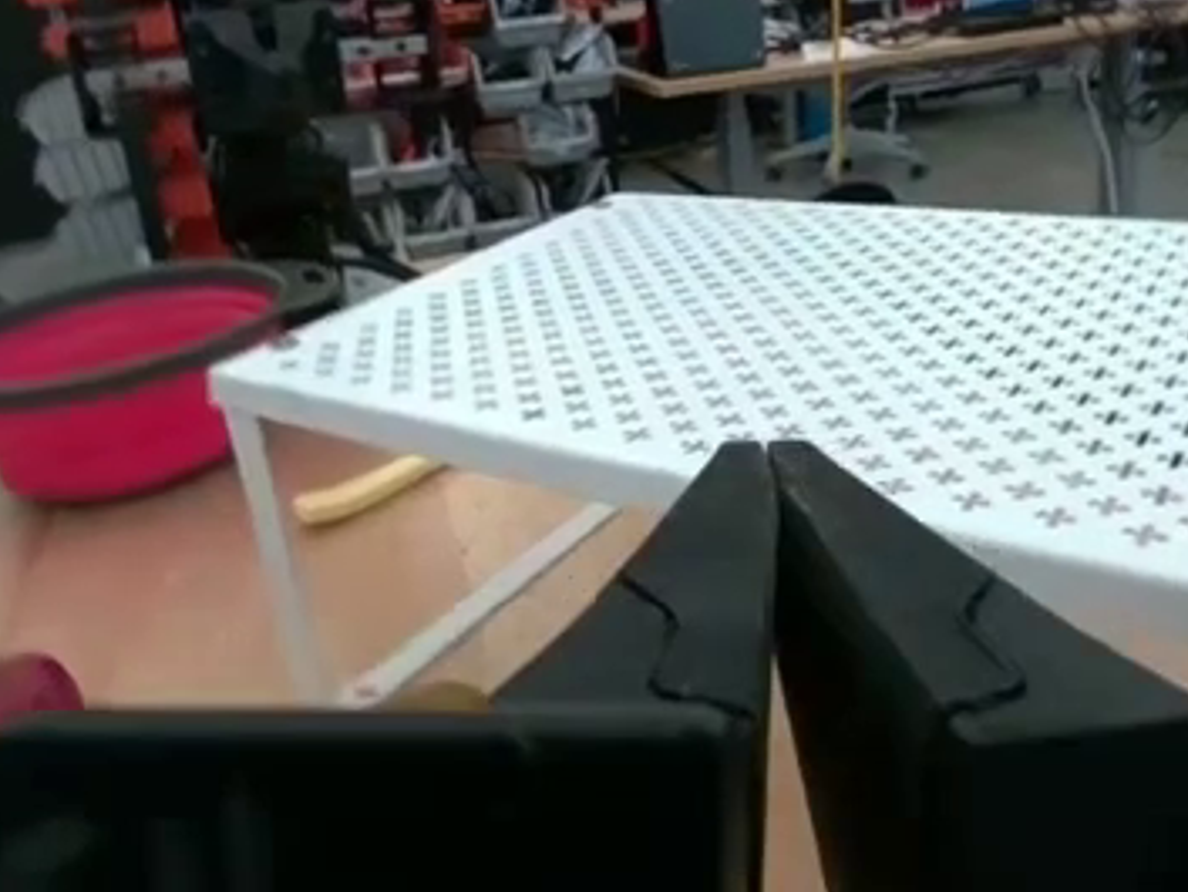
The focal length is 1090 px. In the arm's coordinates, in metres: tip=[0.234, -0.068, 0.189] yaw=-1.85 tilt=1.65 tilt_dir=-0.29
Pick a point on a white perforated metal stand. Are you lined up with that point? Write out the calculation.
White perforated metal stand: pixel (1169, 405)
Going straight down, the gripper lands: below the image
Offset right in the image ≈ 0.099 m
Offset up in the image ≈ 0.129 m
Image right, in the arm's axes = (cos(yaw), sin(yaw)) = (cos(-1.85), sin(-1.85)) = (-0.276, -0.961)
Image up, in the arm's axes = (-sin(yaw), cos(yaw)) = (0.961, -0.276)
Move = offset right × image right + offset up × image up = 0.099 × (-0.276, -0.961) + 0.129 × (0.961, -0.276) = (0.097, -0.131) m
Target = tip + move = (0.234, -0.068) + (0.097, -0.131) = (0.331, -0.199) m
Length of the move = √(0.097² + (-0.131)²) = 0.163 m
Lined up (within 0.02 m)? 0.163 ≥ 0.02, so no
